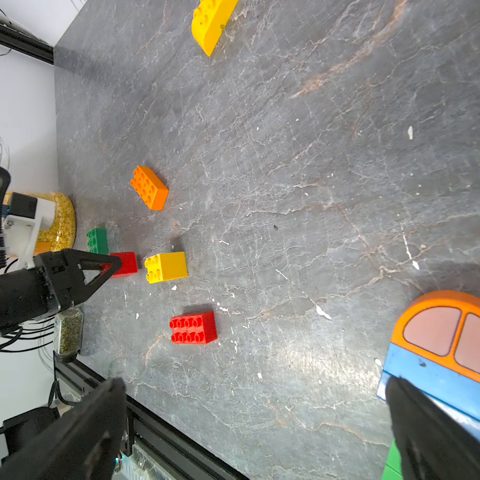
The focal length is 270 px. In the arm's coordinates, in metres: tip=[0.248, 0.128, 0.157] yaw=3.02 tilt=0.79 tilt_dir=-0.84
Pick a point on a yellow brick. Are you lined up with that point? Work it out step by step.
Yellow brick: at (167, 265)
Where the gripper would land if it went straight down: (372, 313)
Offset right in the picture ≈ -0.242 m
Offset up in the picture ≈ 0.025 m
Picture right, in the arm's axes = (cos(yaw), sin(yaw)) = (cos(3.02), sin(3.02)) = (-0.993, 0.121)
Picture up, in the arm's axes = (-sin(yaw), cos(yaw)) = (-0.121, -0.993)
Move = offset right × picture right + offset up × picture up = -0.242 × (-0.993, 0.121) + 0.025 × (-0.121, -0.993) = (0.237, -0.054) m
New position = tip + move = (0.248, 0.128) + (0.237, -0.054) = (0.485, 0.074) m
Distance to move = √(0.237² + (-0.054)²) = 0.243 m
Lined up (within 0.02 m)? 0.243 ≥ 0.02, so no
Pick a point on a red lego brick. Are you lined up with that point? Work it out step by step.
Red lego brick: at (193, 329)
Where the gripper would land if it went straight down: (372, 313)
Offset right in the picture ≈ -0.201 m
Offset up in the picture ≈ -0.045 m
Picture right, in the arm's axes = (cos(yaw), sin(yaw)) = (cos(3.02), sin(3.02)) = (-0.993, 0.121)
Picture up, in the arm's axes = (-sin(yaw), cos(yaw)) = (-0.121, -0.993)
Move = offset right × picture right + offset up × picture up = -0.201 × (-0.993, 0.121) + (-0.045) × (-0.121, -0.993) = (0.205, 0.020) m
New position = tip + move = (0.248, 0.128) + (0.205, 0.020) = (0.453, 0.148) m
Distance to move = √(0.205² + 0.020²) = 0.206 m
Lined up (within 0.02 m)? 0.206 ≥ 0.02, so no
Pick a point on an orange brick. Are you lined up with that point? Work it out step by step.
Orange brick: at (148, 185)
Where the gripper would land if it went straight down: (372, 313)
Offset right in the picture ≈ -0.290 m
Offset up in the picture ≈ 0.126 m
Picture right, in the arm's axes = (cos(yaw), sin(yaw)) = (cos(3.02), sin(3.02)) = (-0.993, 0.121)
Picture up, in the arm's axes = (-sin(yaw), cos(yaw)) = (-0.121, -0.993)
Move = offset right × picture right + offset up × picture up = -0.290 × (-0.993, 0.121) + 0.126 × (-0.121, -0.993) = (0.273, -0.160) m
New position = tip + move = (0.248, 0.128) + (0.273, -0.160) = (0.521, -0.032) m
Distance to move = √(0.273² + (-0.160)²) = 0.316 m
Lined up (within 0.02 m)? 0.316 ≥ 0.02, so no
